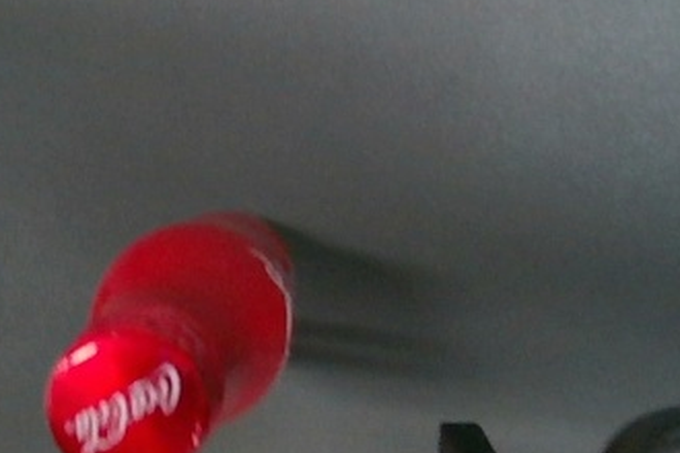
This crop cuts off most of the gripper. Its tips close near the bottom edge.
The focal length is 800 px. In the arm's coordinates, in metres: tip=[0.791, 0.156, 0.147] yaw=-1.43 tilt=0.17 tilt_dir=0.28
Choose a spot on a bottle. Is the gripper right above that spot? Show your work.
Bottle: at (182, 344)
Where the gripper would land: (194, 437)
Error right in the picture ~ 0.000 m
Error up in the picture ~ 0.022 m
Picture right, in the arm's axes = (cos(yaw), sin(yaw)) = (cos(-1.43), sin(-1.43)) = (0.140, -0.990)
Picture up, in the arm's axes = (-sin(yaw), cos(yaw)) = (0.990, 0.140)
Move = error right * picture right + error up * picture up = 0.000 * (0.140, -0.990) + 0.022 * (0.990, 0.140) = (0.022, 0.003) m
Goal = tip + move = (0.791, 0.156) + (0.022, 0.003) = (0.813, 0.159) m
Length of the move = sqrt(0.022**2 + 0.003**2) = 0.022 m
Lined up (within 0.02 m)? 0.022 >= 0.02, so no
